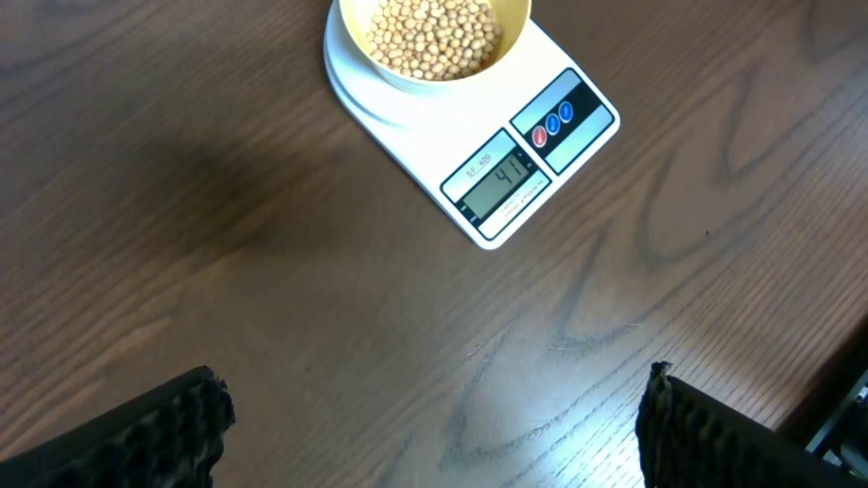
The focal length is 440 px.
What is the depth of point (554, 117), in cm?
33.5
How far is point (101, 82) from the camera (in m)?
0.340
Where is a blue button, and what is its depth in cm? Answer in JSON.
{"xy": [564, 110], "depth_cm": 33.6}
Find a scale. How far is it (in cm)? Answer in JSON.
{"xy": [490, 143], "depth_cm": 32.7}
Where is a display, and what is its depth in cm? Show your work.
Location: (507, 175)
Endpoints: (472, 209), (520, 163)
Size in the image = √((520 - 472)² + (209 - 163)²) = 66 px
Real size ≈ 5.1 cm
Depth = focal length · real size / size in the image = 440 · 5.1 / 66 = 34.0 cm
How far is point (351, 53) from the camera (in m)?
0.307
